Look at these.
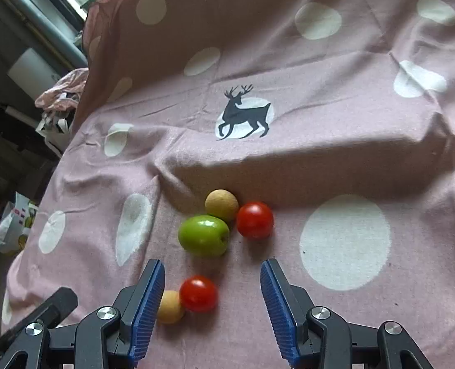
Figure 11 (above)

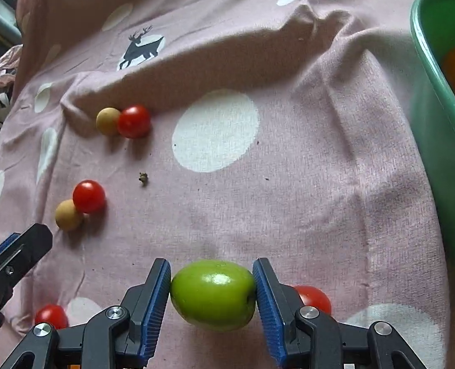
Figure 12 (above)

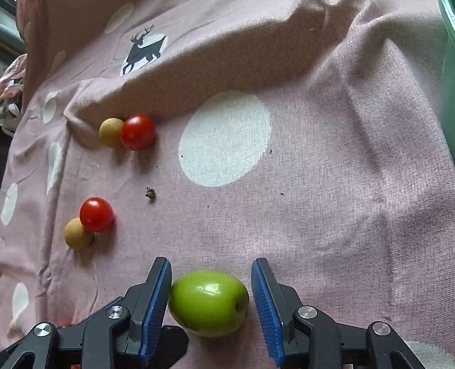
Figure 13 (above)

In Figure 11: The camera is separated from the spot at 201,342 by 161 mm.
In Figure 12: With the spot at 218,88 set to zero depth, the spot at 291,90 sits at -25 mm.
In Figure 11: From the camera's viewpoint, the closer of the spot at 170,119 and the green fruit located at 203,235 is the green fruit located at 203,235.
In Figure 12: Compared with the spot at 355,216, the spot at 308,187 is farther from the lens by 24 mm.
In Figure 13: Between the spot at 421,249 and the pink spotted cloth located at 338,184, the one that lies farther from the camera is the pink spotted cloth located at 338,184.
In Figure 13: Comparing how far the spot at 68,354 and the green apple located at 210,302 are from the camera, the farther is the green apple located at 210,302.
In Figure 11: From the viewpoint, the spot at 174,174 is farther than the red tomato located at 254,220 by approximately 47 mm.
